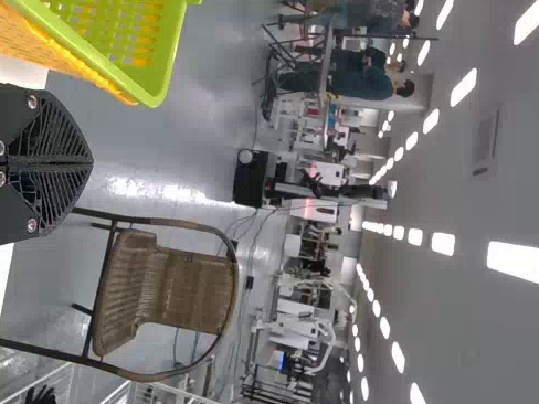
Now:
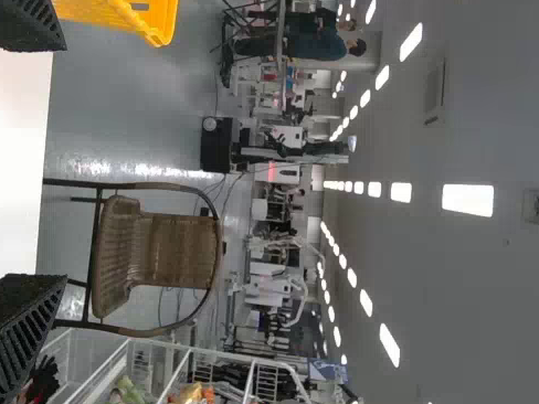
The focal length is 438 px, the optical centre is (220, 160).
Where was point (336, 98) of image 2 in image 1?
[382, 138]
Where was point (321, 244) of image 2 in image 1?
[355, 287]
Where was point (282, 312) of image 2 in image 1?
[308, 355]
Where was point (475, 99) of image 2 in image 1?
[530, 154]
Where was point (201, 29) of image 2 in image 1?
[245, 61]
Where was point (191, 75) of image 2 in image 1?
[231, 106]
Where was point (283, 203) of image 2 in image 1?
[318, 241]
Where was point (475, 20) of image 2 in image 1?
[535, 70]
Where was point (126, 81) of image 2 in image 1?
[161, 109]
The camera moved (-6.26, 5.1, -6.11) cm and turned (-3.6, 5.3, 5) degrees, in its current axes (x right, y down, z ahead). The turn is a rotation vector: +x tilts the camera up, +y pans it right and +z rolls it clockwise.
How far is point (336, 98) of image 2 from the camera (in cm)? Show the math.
Match in image 1: (382, 138)
Lens distortion: small
With the camera's turn undone = (382, 138) rotated by (3.6, -5.3, -5) degrees = (335, 99)
Shift in x = 335 - 336 = -1 px, too small to triangulate
Depth by eye ≈ 875.7 cm
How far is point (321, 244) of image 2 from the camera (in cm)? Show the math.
Match in image 1: (355, 287)
Lens distortion: small
With the camera's turn undone = (355, 287) rotated by (3.6, -5.3, -5) degrees = (319, 245)
Shift in x = 319 - 321 = -2 px, too small to triangulate
Depth by eye ≈ 892.9 cm
